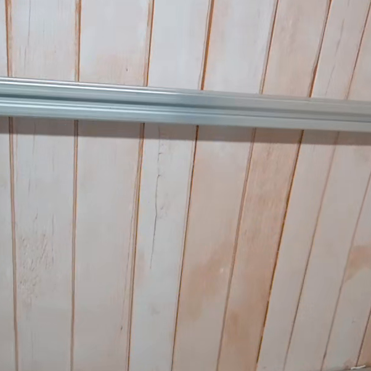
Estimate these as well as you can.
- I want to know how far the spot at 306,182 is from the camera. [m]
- 0.542 m or so.
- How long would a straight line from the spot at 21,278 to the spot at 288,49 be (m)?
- Roughly 0.385 m.
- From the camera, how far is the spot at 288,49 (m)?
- It's about 0.479 m away.
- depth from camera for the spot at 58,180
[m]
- Estimated at 0.440 m.
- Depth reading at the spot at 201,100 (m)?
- The spot at 201,100 sits about 0.427 m away.
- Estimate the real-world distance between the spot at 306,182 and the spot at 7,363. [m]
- Roughly 0.428 m in a straight line.
